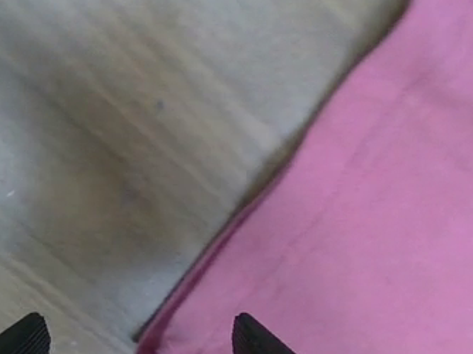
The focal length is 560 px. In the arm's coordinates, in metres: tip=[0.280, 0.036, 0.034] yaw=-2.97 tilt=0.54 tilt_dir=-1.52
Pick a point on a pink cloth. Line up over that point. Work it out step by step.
Pink cloth: pixel (425, 252)
Spot straight below the gripper: (135, 280)
Gap right in the image ~ 0.094 m
Gap up in the image ~ 0.007 m
Image right, in the arm's axes = (cos(yaw), sin(yaw)) = (cos(-2.97), sin(-2.97)) = (-0.985, -0.171)
Image up, in the arm's axes = (-sin(yaw), cos(yaw)) = (0.171, -0.985)
Move = gap right * image right + gap up * image up = 0.094 * (-0.985, -0.171) + 0.007 * (0.171, -0.985) = (-0.091, -0.023) m
Target = tip + move = (0.280, 0.036) + (-0.091, -0.023) = (0.189, 0.013) m
Distance to move = sqrt((-0.091)**2 + (-0.023)**2) = 0.094 m
Lined up to begin with (within 0.02 m)? 0.094 >= 0.02, so no
